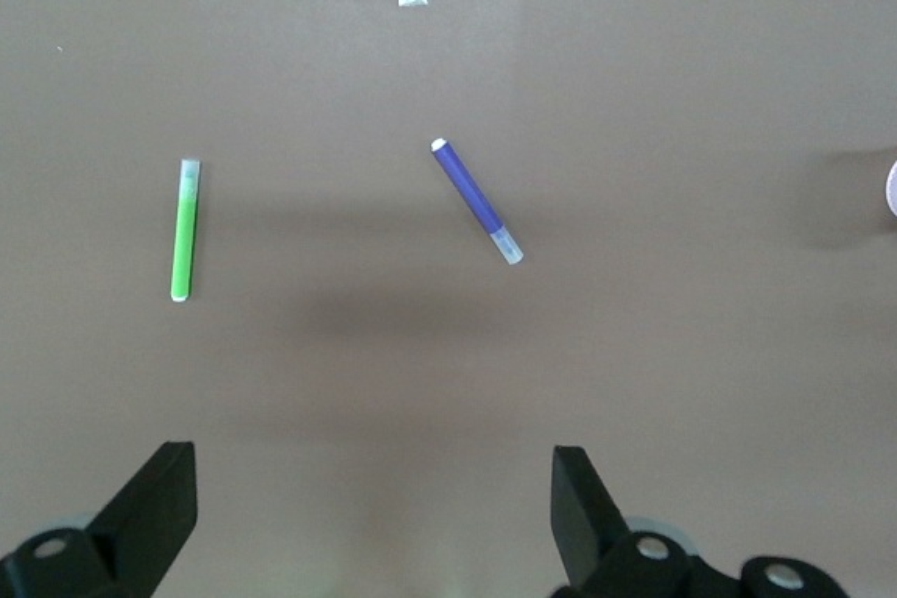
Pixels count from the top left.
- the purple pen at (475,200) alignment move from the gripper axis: Right: 6 cm, then up: 6 cm.
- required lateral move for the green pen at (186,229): Left.
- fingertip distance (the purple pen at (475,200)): 39 cm.
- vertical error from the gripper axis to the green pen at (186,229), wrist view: Up: 3 cm.
